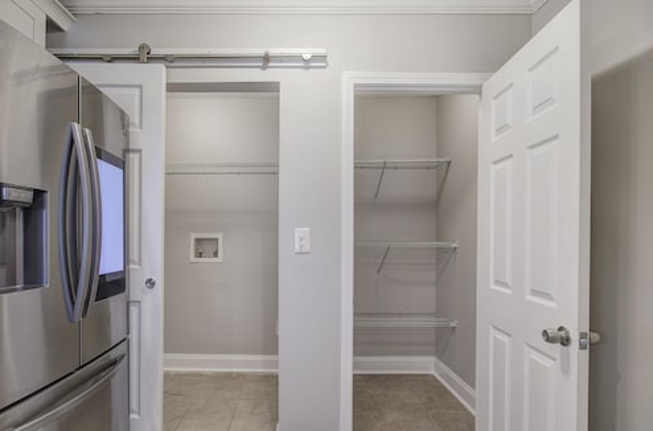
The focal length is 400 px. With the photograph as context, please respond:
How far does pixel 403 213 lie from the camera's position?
3562 mm

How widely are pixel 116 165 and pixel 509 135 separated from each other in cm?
177

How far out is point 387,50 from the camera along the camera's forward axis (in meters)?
2.23

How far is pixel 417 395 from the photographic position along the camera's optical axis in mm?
3007

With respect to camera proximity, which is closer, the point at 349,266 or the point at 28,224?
the point at 28,224

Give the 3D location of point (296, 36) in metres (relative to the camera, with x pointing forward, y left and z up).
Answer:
(2.19, 0.17, 0.97)

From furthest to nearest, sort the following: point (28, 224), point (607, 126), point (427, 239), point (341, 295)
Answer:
point (427, 239) → point (341, 295) → point (607, 126) → point (28, 224)

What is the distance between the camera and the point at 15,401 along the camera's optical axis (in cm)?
105

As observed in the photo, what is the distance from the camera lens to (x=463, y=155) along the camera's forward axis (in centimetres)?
309

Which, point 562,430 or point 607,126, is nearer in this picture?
point 562,430

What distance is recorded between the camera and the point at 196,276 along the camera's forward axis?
3423 millimetres

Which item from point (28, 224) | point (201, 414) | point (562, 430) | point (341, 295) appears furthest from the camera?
point (201, 414)

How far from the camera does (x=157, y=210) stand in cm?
198

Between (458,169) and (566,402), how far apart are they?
6.71ft

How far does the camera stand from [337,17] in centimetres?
221

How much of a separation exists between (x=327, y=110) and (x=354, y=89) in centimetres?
20

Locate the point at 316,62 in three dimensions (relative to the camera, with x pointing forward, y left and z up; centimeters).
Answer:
(216, 6, 81)

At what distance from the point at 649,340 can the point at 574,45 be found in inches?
41.6

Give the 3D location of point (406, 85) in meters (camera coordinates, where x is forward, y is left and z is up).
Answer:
(2.21, -0.42, 0.69)

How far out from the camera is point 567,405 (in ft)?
4.56

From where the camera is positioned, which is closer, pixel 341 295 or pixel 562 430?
pixel 562 430

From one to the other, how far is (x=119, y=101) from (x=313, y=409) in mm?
1917

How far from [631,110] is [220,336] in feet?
10.2
